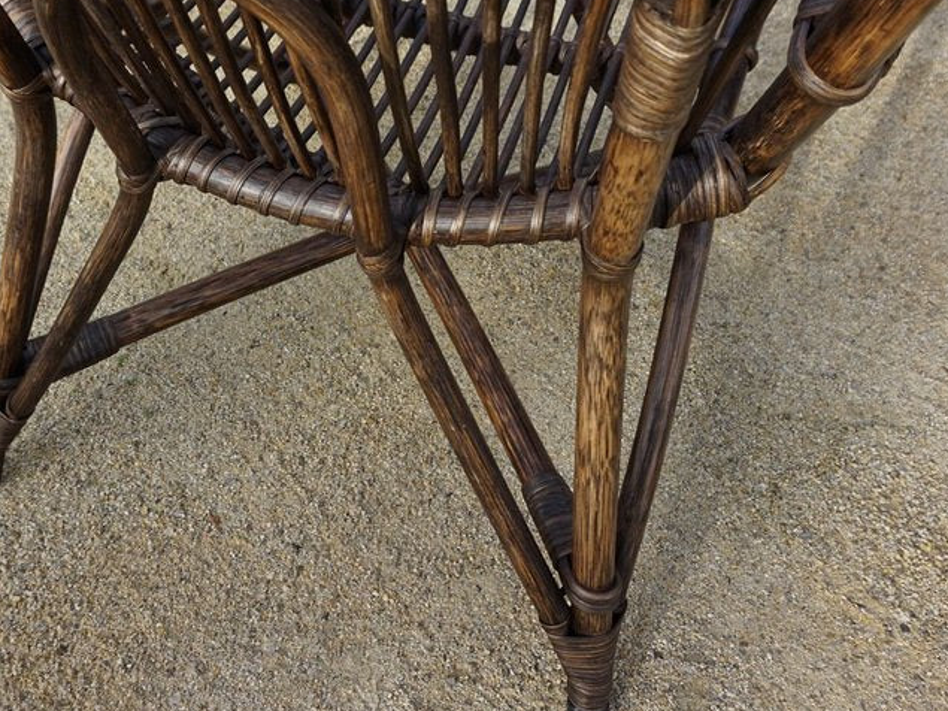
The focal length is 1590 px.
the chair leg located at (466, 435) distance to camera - 114.5 cm
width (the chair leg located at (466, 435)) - 2.2 cm
